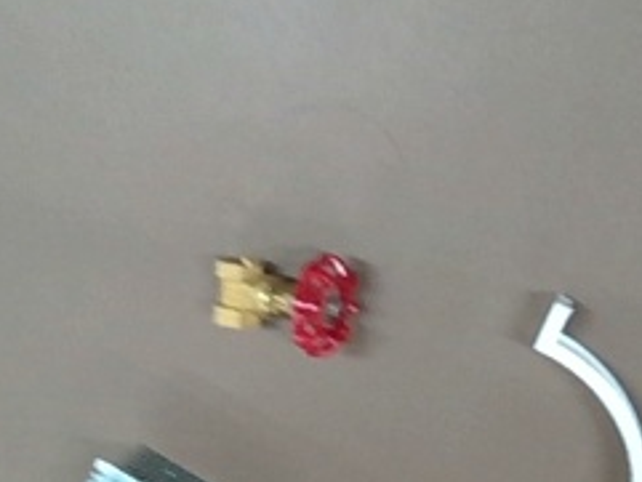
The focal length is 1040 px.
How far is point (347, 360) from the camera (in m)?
0.550
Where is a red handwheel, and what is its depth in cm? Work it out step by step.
Location: (326, 294)
Edge pixels: (326, 254), (326, 355)
Size in the image = 355 − 254 = 101 px
Physical size ≈ 5.0 cm
Depth = focal length × physical size / size in the image = 1040 × 5.0 / 101 = 51.5 cm
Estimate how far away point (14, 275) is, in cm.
58.5
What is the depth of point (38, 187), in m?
0.572
